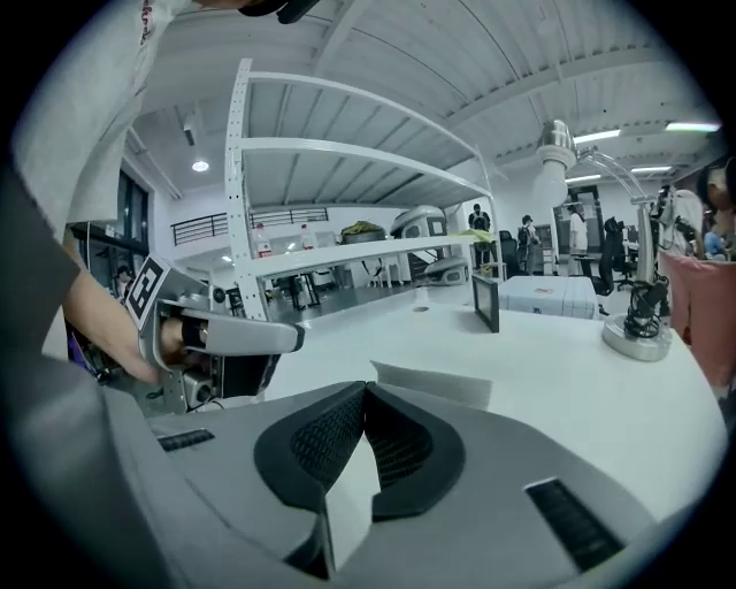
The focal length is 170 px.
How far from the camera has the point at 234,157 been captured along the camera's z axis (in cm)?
36.8

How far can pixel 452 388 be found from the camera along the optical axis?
163 mm

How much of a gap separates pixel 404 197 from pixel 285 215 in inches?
230.96

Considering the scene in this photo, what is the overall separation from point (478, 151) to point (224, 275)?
7.578 m

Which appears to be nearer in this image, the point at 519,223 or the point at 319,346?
the point at 319,346

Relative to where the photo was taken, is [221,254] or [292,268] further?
[221,254]

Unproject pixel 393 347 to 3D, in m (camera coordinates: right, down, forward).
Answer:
(0.058, 0.123, 0.379)

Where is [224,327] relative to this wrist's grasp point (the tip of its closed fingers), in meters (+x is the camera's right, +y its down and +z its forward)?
(-0.103, -0.027, 0.004)

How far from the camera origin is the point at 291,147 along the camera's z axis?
1.507ft

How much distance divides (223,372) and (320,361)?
25.2 cm

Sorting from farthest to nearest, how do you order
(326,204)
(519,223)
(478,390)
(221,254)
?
(221,254), (519,223), (326,204), (478,390)

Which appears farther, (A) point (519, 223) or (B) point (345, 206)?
(A) point (519, 223)

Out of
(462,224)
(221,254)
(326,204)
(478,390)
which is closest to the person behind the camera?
(478,390)

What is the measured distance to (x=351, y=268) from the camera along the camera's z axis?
508.8 cm

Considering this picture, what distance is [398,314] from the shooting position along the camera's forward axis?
0.596m

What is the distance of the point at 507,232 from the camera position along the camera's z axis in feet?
7.918

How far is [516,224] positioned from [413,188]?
4.321 meters

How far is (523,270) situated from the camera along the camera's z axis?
232.8 centimetres

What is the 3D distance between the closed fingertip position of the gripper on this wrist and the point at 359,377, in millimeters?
211

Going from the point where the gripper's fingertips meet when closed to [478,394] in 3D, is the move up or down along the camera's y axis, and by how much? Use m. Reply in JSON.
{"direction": "down", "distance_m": 0.050}

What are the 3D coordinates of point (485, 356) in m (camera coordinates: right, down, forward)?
(0.212, 0.113, 0.268)

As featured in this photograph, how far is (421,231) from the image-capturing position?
3.373 feet

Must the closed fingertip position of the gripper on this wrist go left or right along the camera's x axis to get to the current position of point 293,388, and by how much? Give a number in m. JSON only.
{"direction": "left", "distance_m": 0.131}

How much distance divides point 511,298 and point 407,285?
2.993m

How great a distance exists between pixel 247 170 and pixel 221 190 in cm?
658.9

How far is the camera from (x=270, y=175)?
0.623 meters

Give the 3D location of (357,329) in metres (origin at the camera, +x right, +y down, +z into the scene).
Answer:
(-0.035, 0.114, 0.537)
